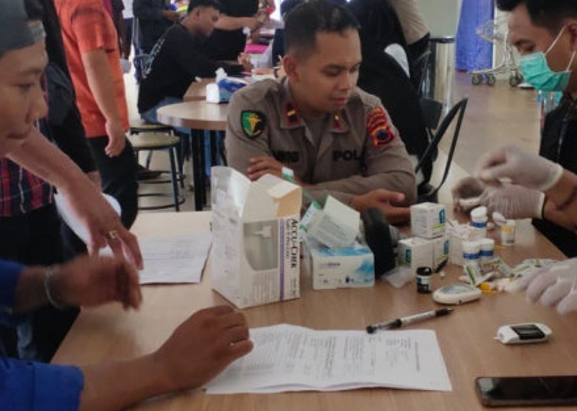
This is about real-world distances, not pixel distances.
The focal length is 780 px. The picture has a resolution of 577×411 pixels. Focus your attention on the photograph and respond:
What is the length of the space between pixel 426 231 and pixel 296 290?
34 cm

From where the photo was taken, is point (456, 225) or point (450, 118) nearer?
point (456, 225)

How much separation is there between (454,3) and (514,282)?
24.1 feet

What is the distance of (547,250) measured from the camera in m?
1.71

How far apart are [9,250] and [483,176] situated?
1075 millimetres

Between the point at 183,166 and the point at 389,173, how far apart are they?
11.7 ft

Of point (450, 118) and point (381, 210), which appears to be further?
point (450, 118)

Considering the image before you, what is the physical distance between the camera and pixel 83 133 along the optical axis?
2320mm

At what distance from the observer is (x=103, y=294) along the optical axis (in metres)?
1.42

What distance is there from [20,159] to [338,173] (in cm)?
92

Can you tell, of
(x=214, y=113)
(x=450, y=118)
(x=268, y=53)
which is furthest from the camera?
(x=268, y=53)

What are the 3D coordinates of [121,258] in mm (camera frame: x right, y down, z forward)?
(-302, 95, 1439)

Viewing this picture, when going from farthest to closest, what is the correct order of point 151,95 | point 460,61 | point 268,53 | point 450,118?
point 460,61
point 268,53
point 151,95
point 450,118

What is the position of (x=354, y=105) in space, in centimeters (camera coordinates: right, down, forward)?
(19, -29, 227)

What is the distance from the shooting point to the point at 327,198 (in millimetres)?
1588

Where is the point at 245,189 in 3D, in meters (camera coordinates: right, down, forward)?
(-0.08, -0.03, 1.38)

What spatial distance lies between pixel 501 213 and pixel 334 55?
629 millimetres

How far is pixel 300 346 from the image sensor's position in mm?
1258

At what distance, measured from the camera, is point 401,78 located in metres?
3.34

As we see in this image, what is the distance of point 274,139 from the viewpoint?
2.21 metres

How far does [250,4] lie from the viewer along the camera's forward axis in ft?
22.3

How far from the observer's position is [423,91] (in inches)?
259
